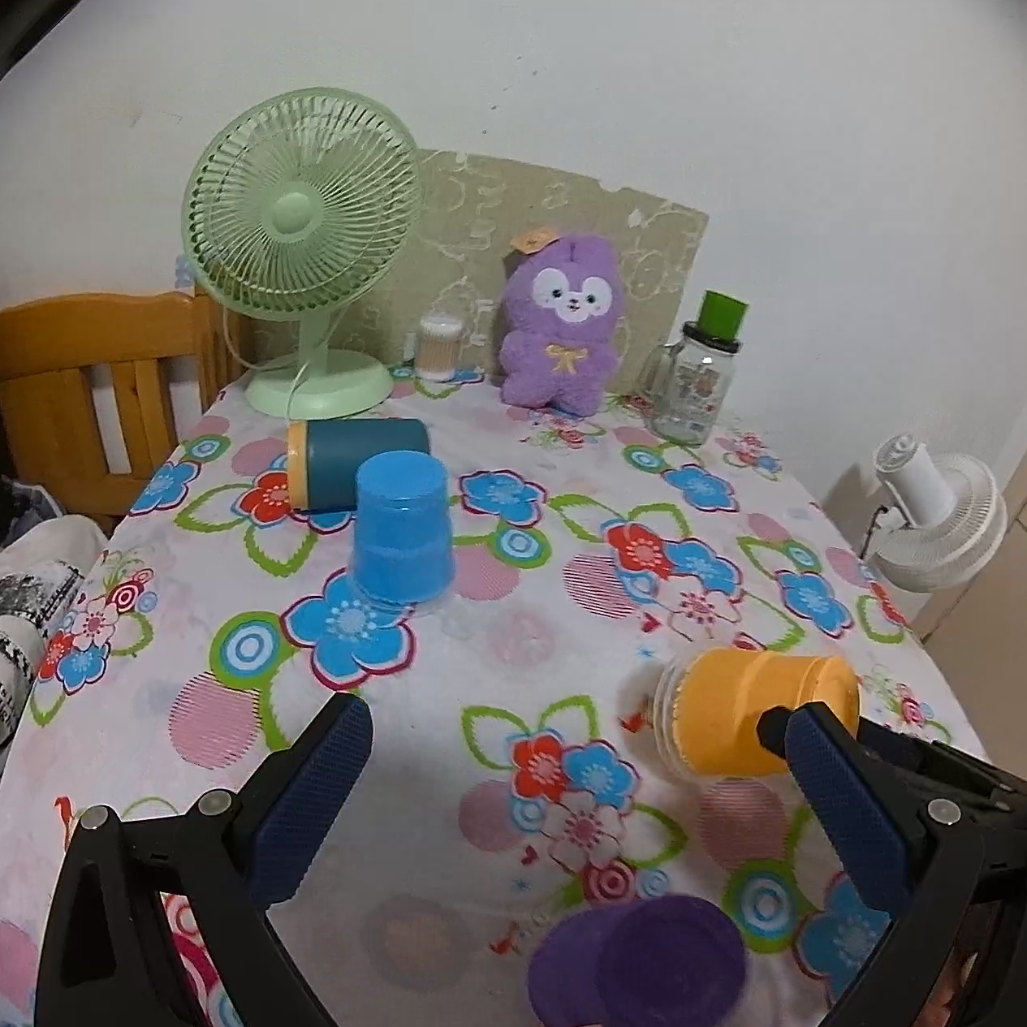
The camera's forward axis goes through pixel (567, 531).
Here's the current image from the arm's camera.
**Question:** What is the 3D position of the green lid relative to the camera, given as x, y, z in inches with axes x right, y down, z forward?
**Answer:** (6.5, -10.7, 19.5)

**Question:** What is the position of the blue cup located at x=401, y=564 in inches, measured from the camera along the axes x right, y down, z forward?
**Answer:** (-3.9, 0.2, 10.8)

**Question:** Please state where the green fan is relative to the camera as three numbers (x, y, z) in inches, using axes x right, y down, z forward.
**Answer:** (-8.4, -10.9, 10.8)

